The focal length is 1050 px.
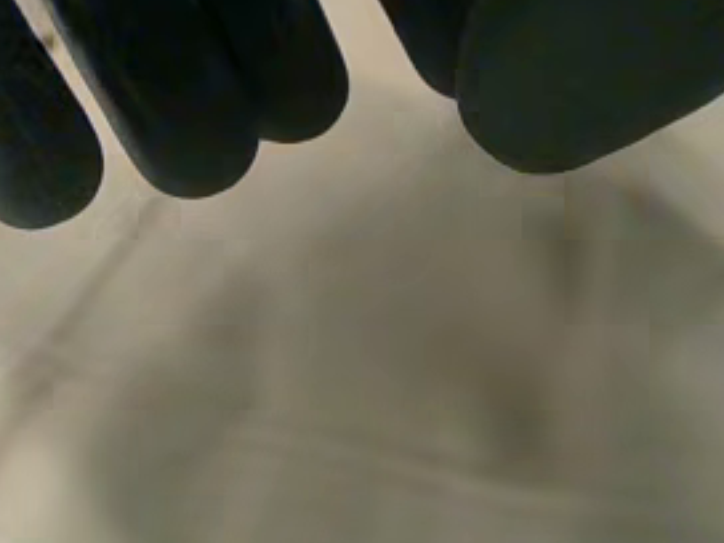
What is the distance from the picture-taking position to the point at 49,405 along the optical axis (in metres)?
0.18

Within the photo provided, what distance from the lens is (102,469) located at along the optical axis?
0.17 meters

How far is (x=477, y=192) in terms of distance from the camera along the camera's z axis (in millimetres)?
180

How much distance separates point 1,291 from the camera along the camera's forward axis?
0.20 meters

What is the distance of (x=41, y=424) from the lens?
0.18 metres

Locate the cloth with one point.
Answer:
[656,491]

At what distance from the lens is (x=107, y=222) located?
7.95 inches
